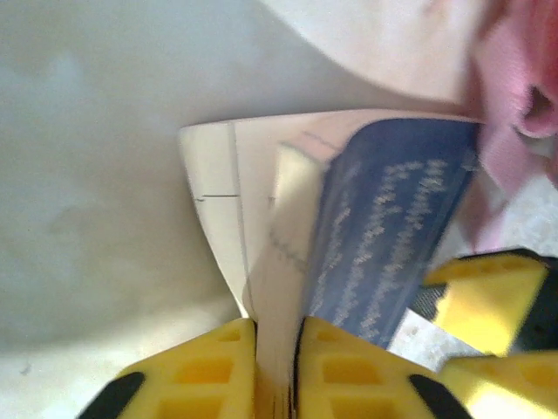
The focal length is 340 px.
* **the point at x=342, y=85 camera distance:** 9.3 cm
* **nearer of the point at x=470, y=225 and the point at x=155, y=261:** the point at x=155, y=261
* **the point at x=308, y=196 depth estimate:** 7.2 cm
